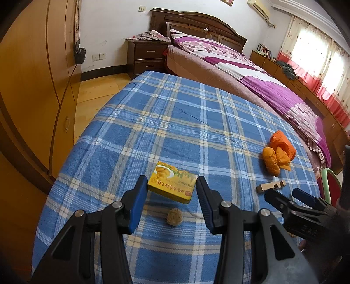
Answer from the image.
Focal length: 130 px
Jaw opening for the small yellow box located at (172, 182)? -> 0.039 m
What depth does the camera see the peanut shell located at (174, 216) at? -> 0.122 m
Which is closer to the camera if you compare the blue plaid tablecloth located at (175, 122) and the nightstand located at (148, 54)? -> The blue plaid tablecloth
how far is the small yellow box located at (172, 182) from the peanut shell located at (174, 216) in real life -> 0.041 m
